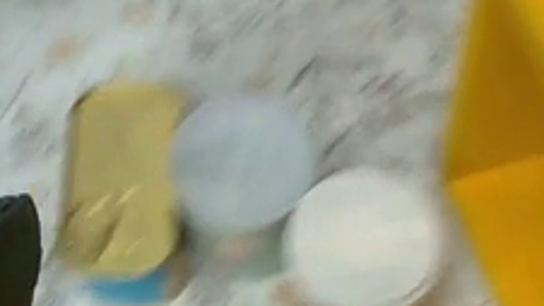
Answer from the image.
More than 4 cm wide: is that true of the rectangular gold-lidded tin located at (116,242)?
Yes

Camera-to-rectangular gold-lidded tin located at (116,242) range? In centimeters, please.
42.3

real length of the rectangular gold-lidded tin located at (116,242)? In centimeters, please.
10.6

